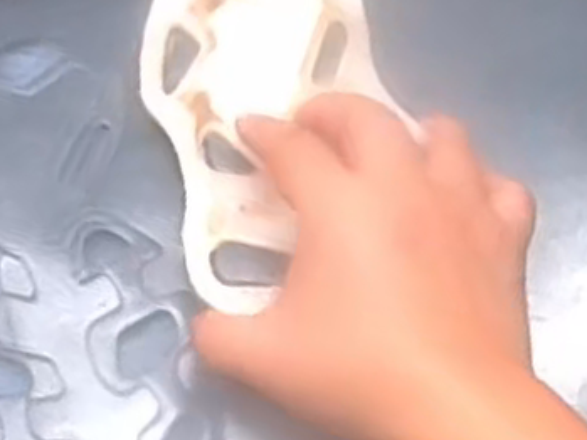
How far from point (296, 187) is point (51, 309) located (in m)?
0.113

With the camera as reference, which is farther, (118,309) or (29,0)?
(29,0)

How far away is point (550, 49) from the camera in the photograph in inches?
20.35

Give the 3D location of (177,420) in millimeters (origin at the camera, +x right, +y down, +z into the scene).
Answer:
(-42, 73, 438)

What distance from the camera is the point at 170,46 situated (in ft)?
1.603

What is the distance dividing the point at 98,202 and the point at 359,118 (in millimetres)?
115

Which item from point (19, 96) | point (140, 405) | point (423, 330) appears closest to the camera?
point (423, 330)

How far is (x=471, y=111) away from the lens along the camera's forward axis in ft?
1.634

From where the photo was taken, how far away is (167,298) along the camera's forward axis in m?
0.459

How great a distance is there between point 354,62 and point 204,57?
0.199ft

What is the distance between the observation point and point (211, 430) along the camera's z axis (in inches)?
17.17

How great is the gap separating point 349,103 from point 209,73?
75 mm

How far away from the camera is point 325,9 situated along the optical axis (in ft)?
1.631

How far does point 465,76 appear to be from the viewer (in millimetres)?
506

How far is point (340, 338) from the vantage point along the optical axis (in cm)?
38.5

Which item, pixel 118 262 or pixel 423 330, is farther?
pixel 118 262

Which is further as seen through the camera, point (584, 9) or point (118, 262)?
point (584, 9)

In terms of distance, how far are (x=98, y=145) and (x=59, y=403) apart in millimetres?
109

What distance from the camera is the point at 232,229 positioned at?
1.476 ft

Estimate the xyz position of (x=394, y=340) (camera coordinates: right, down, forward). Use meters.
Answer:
(0.031, 0.037, 0.377)

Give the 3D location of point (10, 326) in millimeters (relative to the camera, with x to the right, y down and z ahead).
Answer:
(-108, 41, 454)

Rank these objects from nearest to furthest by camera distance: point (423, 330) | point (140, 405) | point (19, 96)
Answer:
point (423, 330), point (140, 405), point (19, 96)
